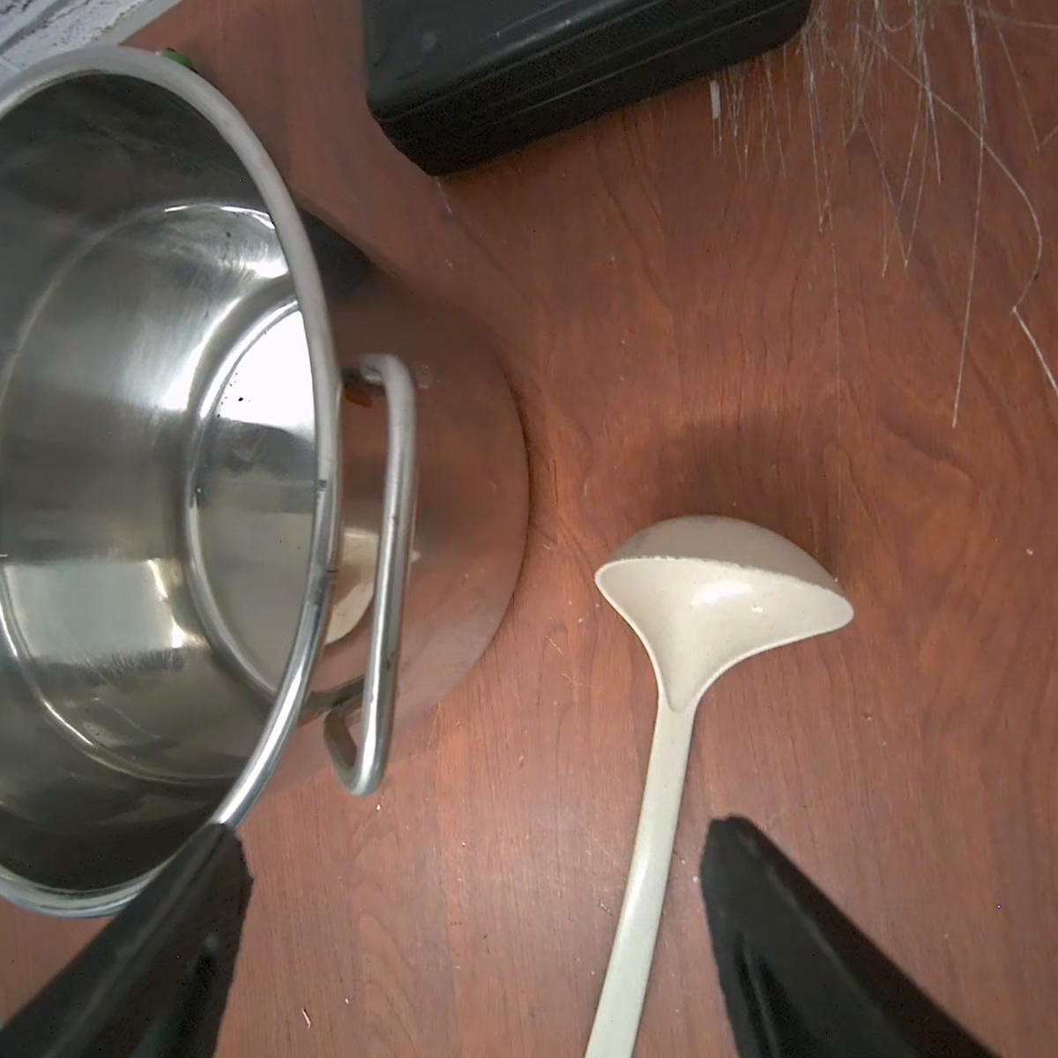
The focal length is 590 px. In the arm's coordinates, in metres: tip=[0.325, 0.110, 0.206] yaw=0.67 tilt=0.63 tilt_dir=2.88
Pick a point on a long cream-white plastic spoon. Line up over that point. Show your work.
Long cream-white plastic spoon: at (711, 585)
Going straight down, the gripper lands at: (647, 660)
Error right in the image ~ 0.027 m
Error up in the image ~ 0.032 m
Image right, in the arm's axes = (cos(yaw), sin(yaw)) = (cos(0.67), sin(0.67)) = (0.784, 0.621)
Image up, in the arm's axes = (-sin(yaw), cos(yaw)) = (-0.621, 0.784)
Move = error right * image right + error up * image up = 0.027 * (0.784, 0.621) + 0.032 * (-0.621, 0.784) = (0.001, 0.042) m
New position = tip + move = (0.325, 0.110) + (0.001, 0.042) = (0.326, 0.152) m
Length of the move = sqrt(0.001**2 + 0.042**2) = 0.042 m
Lined up to begin with (within 0.02 m)? 0.042 >= 0.02, so no
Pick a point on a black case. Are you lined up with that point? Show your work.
Black case: at (487, 75)
Going straight down, the gripper lands at: (647, 660)
Error right in the image ~ -0.061 m
Error up in the image ~ 0.234 m
Image right, in the arm's axes = (cos(yaw), sin(yaw)) = (cos(0.67), sin(0.67)) = (0.784, 0.621)
Image up, in the arm's axes = (-sin(yaw), cos(yaw)) = (-0.621, 0.784)
Move = error right * image right + error up * image up = -0.061 * (0.784, 0.621) + 0.234 * (-0.621, 0.784) = (-0.193, 0.146) m
New position = tip + move = (0.325, 0.110) + (-0.193, 0.146) = (0.132, 0.256) m
Length of the move = sqrt((-0.193)**2 + 0.146**2) = 0.242 m
Lined up (within 0.02 m)? 0.242 >= 0.02, so no
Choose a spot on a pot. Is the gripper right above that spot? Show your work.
Pot: at (164, 402)
Going straight down, the gripper lands at: (647, 660)
Error right in the image ~ -0.277 m
Error up in the image ~ 0.124 m
Image right, in the arm's axes = (cos(yaw), sin(yaw)) = (cos(0.67), sin(0.67)) = (0.784, 0.621)
Image up, in the arm's axes = (-sin(yaw), cos(yaw)) = (-0.621, 0.784)
Move = error right * image right + error up * image up = -0.277 * (0.784, 0.621) + 0.124 * (-0.621, 0.784) = (-0.294, -0.075) m
New position = tip + move = (0.325, 0.110) + (-0.294, -0.075) = (0.031, 0.035) m
Length of the move = sqrt((-0.294)**2 + (-0.075)**2) = 0.303 m
Lined up (within 0.02 m)? 0.303 >= 0.02, so no
